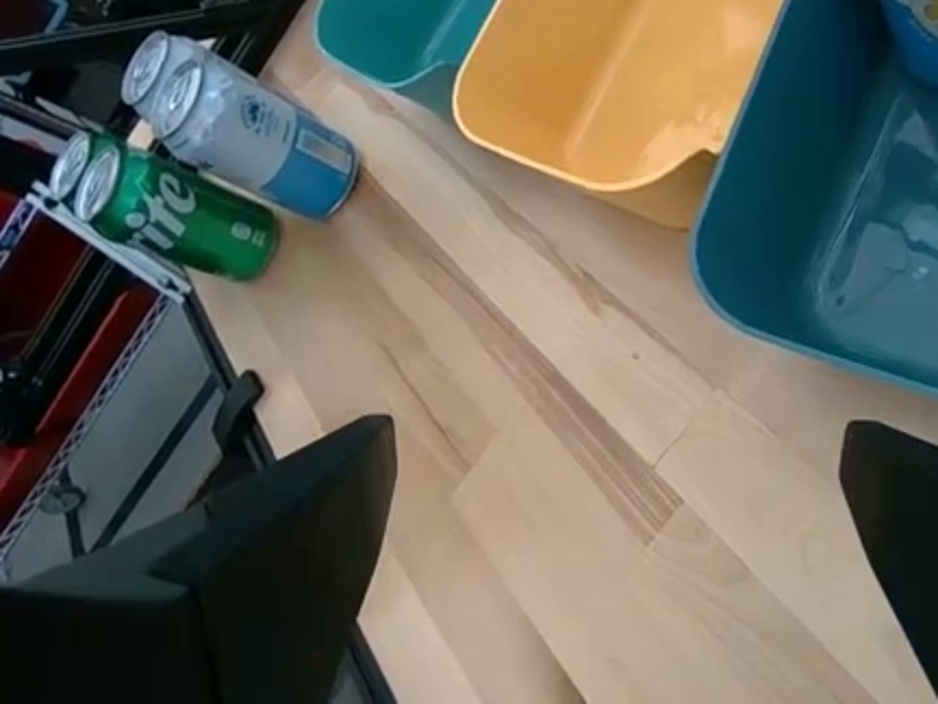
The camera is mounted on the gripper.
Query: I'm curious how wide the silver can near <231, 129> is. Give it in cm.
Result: about 6.3 centimetres
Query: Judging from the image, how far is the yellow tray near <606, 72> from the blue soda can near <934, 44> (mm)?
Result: about 177 millimetres
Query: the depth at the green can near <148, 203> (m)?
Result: about 0.458 metres
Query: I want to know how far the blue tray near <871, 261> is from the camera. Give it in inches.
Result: about 11.1 inches
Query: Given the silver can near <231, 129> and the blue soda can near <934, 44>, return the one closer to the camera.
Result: the blue soda can
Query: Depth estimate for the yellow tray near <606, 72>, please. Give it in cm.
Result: about 38.7 centimetres
